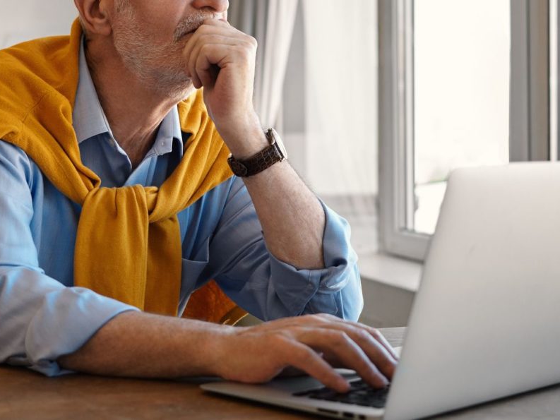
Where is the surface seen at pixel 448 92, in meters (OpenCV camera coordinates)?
(0.53, -0.37, 2.75)

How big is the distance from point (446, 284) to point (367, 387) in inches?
7.0

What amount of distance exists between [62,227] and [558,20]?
1.29 metres

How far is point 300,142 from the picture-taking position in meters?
3.47

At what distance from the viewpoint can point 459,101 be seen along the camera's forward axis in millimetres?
2683

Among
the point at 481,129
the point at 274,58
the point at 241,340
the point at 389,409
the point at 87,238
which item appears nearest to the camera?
the point at 389,409

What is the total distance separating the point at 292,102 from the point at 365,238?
712 mm

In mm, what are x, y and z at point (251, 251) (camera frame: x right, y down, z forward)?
(-51, 74, 1532)

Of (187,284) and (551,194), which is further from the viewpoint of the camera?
(187,284)

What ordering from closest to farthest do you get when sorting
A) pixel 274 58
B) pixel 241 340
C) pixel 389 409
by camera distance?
1. pixel 389 409
2. pixel 241 340
3. pixel 274 58

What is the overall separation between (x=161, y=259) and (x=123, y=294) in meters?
0.12

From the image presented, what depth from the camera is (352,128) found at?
313cm

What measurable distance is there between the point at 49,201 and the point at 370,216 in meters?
1.89

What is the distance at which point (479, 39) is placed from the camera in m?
2.52

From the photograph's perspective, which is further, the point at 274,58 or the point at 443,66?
the point at 274,58

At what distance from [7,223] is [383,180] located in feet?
6.67

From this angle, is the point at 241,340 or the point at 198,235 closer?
the point at 241,340

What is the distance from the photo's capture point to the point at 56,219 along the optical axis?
1380 mm

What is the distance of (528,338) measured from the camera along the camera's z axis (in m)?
0.84

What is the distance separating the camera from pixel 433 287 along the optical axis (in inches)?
27.9

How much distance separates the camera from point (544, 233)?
2.58ft

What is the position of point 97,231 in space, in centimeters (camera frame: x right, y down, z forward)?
(-29, 3, 137)

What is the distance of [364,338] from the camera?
0.88 m
